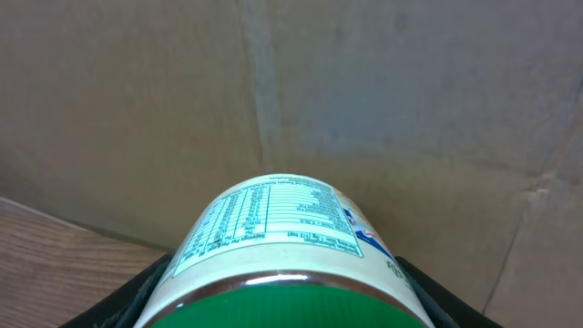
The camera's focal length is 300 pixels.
Along the camera's optical axis, how much farther is the surface at column 499, row 110 than the can seen at column 274, row 229 (millimeters)? Roughly is fine. Digits only.
53

